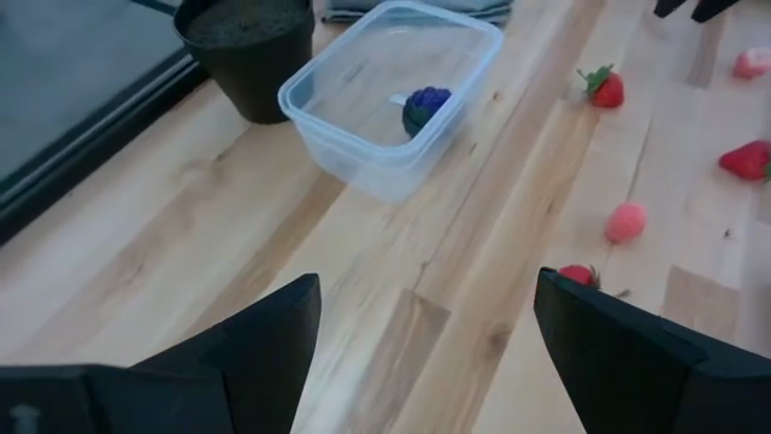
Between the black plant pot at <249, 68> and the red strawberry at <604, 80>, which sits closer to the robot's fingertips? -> The black plant pot
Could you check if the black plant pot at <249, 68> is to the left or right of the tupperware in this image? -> Left
